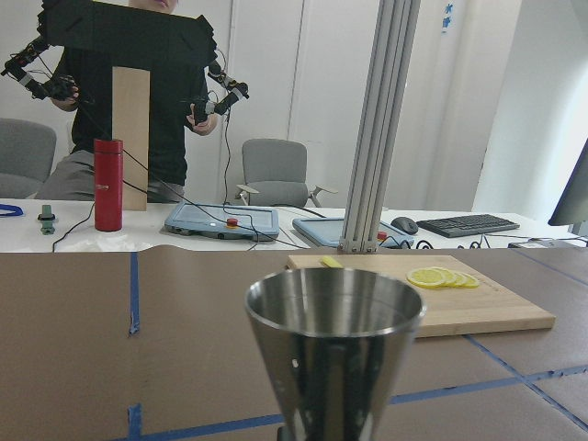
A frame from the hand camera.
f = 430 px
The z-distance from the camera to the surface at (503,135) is 244 centimeters.
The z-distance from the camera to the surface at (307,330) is 14 centimeters.
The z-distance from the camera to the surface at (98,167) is 101 centimeters.
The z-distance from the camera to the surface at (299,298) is 14 centimeters.
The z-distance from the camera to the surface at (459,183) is 259 centimeters.
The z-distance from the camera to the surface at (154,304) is 53 centimeters.
